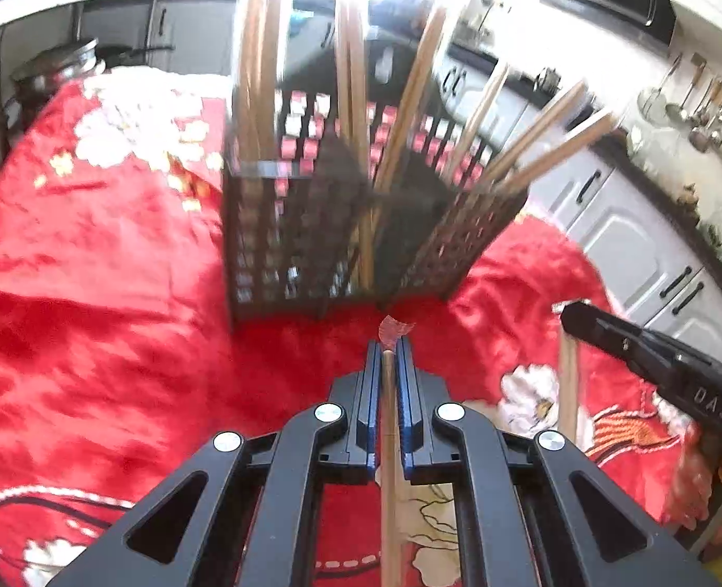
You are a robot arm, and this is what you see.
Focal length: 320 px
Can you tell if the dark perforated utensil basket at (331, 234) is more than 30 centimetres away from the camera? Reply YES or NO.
NO
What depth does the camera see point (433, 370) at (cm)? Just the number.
20.7
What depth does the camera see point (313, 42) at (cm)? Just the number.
112.7
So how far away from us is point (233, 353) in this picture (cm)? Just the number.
17.2
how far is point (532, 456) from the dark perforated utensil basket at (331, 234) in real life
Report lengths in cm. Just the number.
12.9
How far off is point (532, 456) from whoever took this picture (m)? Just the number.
0.065
